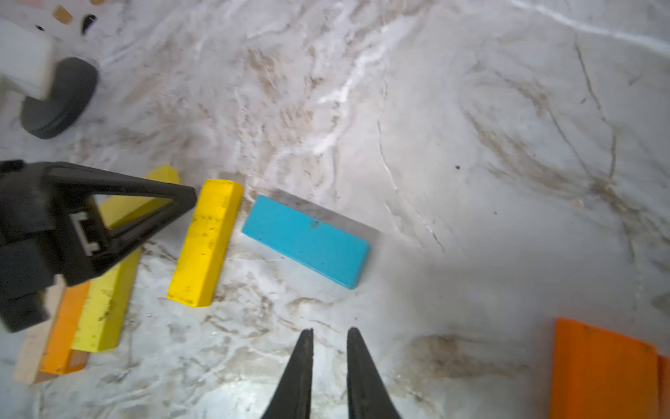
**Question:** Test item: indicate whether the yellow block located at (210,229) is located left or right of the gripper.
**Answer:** left

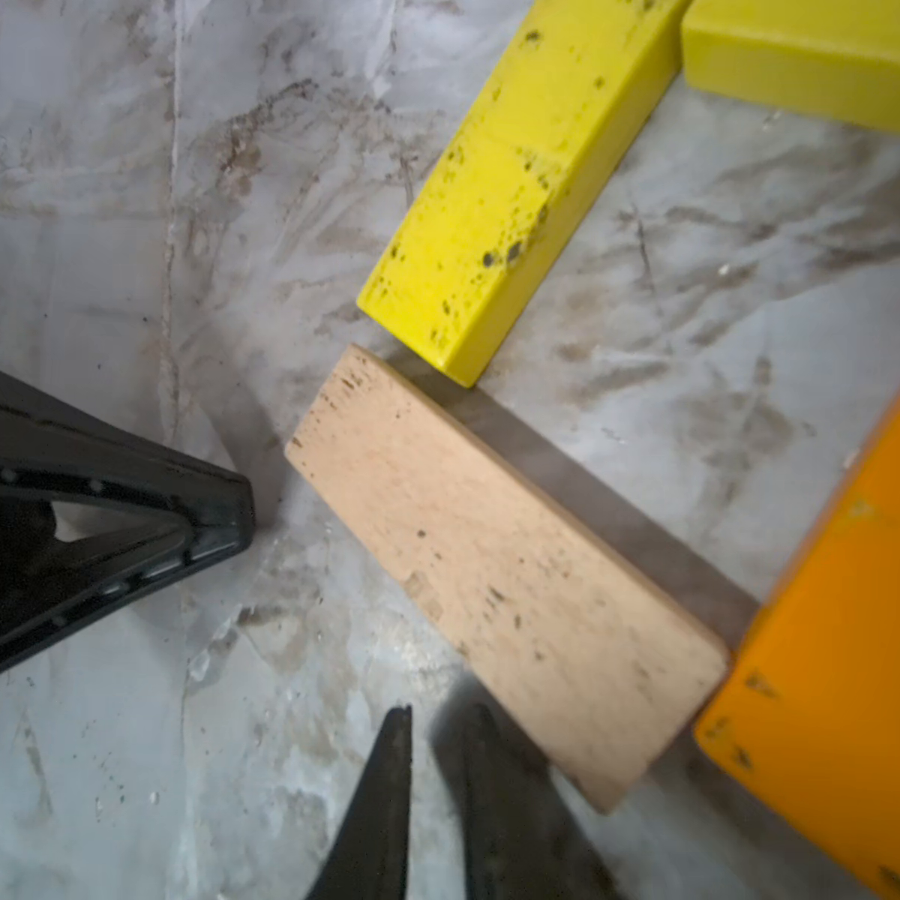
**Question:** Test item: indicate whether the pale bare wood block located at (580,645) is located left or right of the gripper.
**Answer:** right

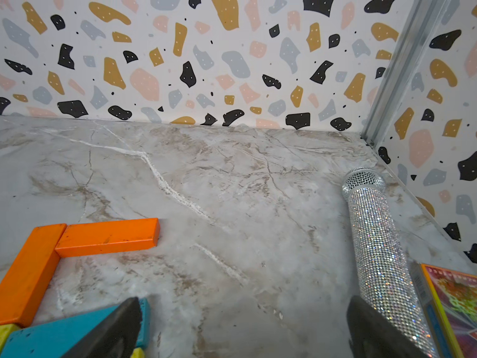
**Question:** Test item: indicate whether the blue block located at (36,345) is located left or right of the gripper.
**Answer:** left

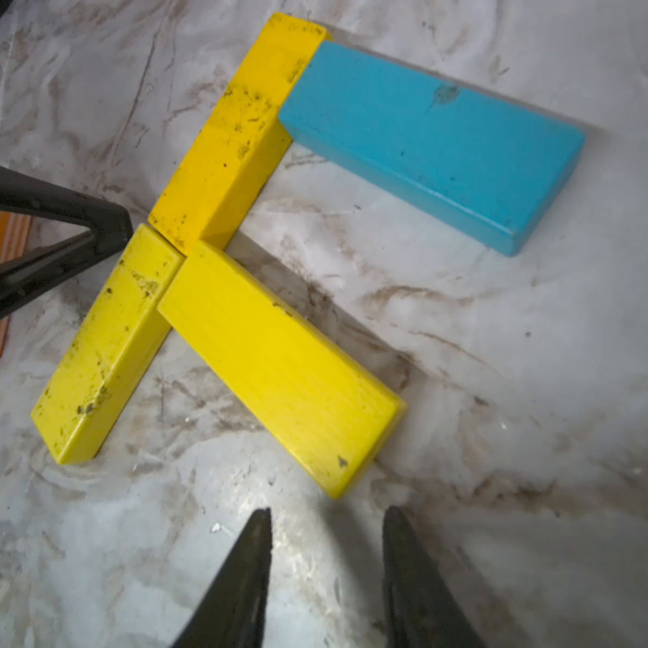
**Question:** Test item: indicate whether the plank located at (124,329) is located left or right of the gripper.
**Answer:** left

